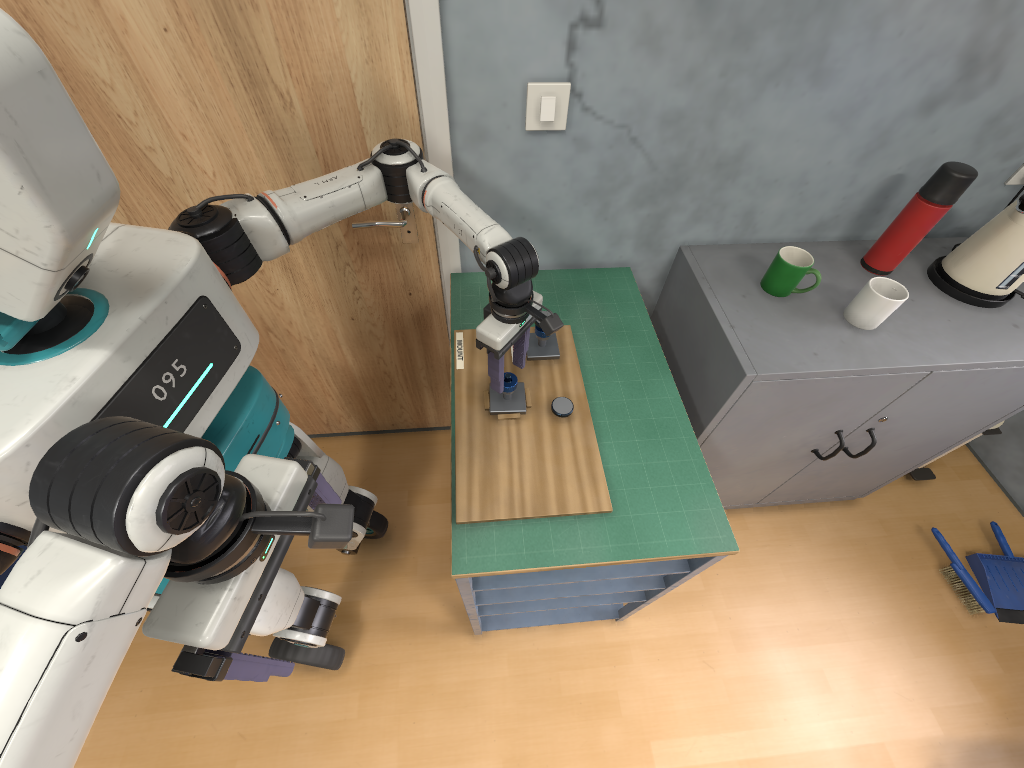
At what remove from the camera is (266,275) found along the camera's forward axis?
3.743ft

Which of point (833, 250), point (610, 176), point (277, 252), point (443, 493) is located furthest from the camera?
point (443, 493)

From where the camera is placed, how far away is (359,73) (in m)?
0.798

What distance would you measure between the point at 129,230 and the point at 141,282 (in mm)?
106

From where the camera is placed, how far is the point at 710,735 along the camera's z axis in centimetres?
125.6

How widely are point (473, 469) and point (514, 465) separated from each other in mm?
78

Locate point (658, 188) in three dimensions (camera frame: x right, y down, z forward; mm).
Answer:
(354, -473, 1035)

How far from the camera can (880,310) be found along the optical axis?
94.6 centimetres

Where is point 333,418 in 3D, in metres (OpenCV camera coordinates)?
(-0.716, 0.138, 1.716)

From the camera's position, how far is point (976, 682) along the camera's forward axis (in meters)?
1.351

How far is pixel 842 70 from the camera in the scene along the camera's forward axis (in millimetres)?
863

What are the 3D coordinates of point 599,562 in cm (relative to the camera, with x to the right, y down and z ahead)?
(14.8, 30.2, 72.4)

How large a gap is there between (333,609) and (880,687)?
65.41 inches

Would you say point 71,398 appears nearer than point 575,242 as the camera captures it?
Yes

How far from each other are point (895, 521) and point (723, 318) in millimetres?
1363

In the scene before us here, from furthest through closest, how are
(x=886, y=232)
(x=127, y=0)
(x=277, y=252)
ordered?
(x=886, y=232)
(x=127, y=0)
(x=277, y=252)

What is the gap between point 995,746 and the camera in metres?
1.259

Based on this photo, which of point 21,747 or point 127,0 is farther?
point 127,0

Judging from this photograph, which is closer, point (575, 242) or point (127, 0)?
point (127, 0)

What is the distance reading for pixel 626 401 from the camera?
92.0 centimetres

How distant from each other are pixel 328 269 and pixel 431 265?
0.895 ft

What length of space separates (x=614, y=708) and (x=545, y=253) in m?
1.354

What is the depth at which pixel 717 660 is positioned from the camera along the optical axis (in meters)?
1.367
